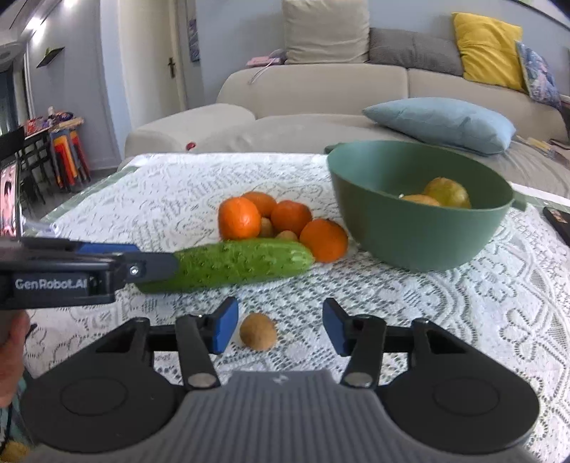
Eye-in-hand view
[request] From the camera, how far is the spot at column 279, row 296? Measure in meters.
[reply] It's about 0.219 m away.
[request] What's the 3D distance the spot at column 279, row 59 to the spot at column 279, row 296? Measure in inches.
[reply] That's roughly 55.9 in.
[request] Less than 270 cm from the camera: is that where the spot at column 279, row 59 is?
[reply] Yes
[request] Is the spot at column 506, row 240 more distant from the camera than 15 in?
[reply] No
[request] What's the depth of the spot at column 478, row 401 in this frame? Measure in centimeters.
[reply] Its depth is about 3.8 cm.
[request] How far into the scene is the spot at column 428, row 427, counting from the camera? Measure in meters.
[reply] Somewhere near 0.035 m.
